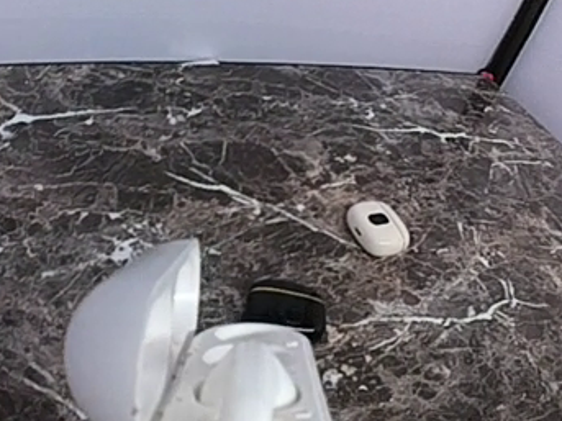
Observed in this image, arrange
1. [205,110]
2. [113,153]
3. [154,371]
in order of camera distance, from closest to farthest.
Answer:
[154,371] → [113,153] → [205,110]

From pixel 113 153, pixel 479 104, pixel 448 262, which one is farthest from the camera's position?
pixel 479 104

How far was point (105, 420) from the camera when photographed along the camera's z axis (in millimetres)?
65

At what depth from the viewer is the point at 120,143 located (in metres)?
0.45

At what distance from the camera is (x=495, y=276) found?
0.49 metres

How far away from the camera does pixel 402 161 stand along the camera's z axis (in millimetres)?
582

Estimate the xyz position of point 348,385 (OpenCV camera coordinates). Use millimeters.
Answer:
(44, 114, 353)

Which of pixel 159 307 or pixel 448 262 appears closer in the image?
pixel 159 307

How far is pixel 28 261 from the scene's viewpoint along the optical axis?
1.096ft

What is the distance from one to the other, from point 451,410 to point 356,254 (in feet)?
0.48

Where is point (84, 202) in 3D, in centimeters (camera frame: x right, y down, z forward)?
(-14.2, -0.5, 39.0)

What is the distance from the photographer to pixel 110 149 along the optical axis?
44.0 cm

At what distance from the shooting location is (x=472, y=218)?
550mm

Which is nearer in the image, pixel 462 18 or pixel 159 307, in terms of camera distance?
pixel 159 307

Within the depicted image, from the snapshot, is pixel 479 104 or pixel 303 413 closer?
pixel 303 413

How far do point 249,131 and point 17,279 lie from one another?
10.67 inches

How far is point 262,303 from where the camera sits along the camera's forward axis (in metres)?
0.35

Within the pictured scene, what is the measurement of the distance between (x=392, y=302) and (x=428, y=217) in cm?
13.0

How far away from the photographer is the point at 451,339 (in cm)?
41.4

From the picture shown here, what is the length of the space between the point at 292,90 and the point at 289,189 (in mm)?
176

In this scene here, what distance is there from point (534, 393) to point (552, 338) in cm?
7.6

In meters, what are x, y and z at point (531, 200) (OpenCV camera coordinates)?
(0.297, -0.008, 0.622)

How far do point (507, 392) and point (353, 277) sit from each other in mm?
151
